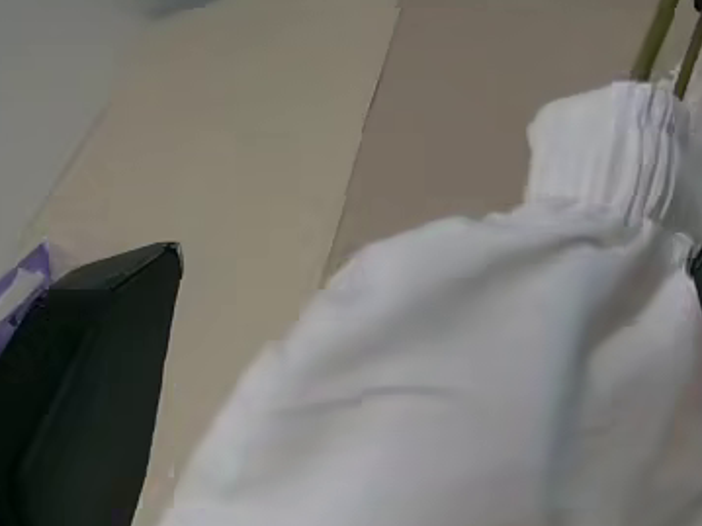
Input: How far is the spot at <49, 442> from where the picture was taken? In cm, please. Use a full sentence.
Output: The distance from the camera to the spot at <49, 442> is 6.4 cm.
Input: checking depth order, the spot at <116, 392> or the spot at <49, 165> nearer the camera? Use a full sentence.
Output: Out of the spot at <116, 392> and the spot at <49, 165>, closest to the camera is the spot at <116, 392>.
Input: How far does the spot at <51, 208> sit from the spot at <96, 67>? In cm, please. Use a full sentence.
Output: The spot at <51, 208> lies at a distance from the spot at <96, 67> of about 18.9 cm.
